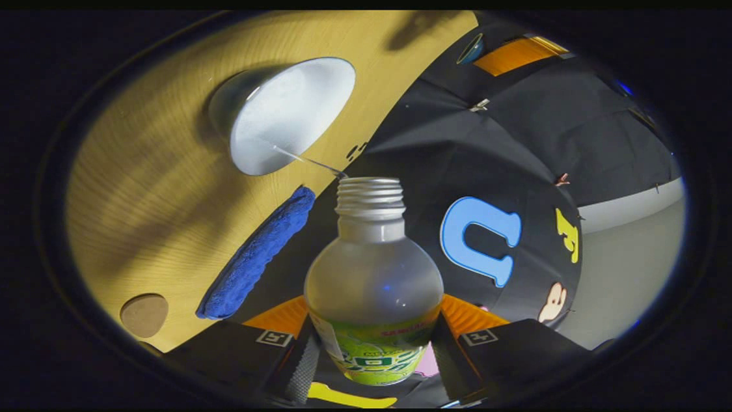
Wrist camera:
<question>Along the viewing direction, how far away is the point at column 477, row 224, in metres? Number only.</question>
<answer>0.52</answer>
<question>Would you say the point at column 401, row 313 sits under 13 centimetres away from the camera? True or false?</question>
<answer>True</answer>
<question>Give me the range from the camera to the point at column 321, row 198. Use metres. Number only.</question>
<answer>0.53</answer>
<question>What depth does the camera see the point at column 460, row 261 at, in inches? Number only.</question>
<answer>18</answer>
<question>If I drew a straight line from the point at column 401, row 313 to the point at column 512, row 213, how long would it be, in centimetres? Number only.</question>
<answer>64</answer>
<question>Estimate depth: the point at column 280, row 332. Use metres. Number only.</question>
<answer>0.07</answer>
